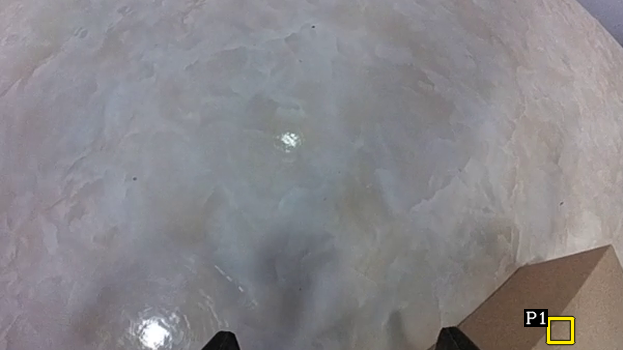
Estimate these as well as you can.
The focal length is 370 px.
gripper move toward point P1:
Right by 3.2in / down by 0.5in / forward by 0.2in
